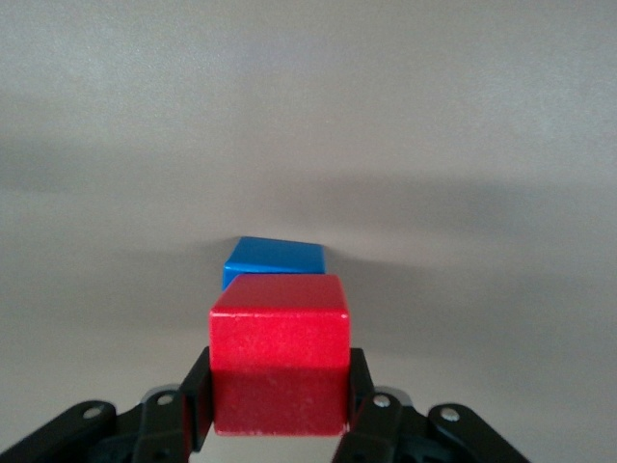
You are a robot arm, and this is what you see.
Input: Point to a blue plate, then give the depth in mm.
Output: I can't see the blue plate here.
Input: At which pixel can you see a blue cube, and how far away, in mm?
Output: <275, 260>, 189 mm
